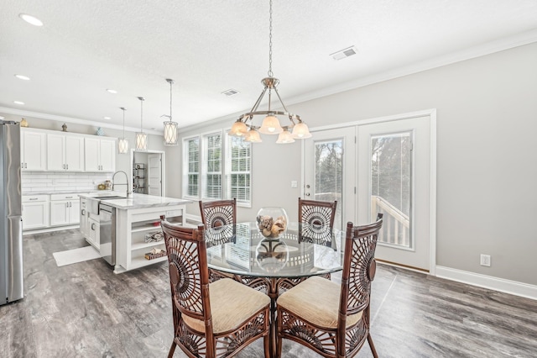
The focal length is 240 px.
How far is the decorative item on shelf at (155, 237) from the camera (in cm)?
337.3
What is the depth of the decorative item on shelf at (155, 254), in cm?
331.9
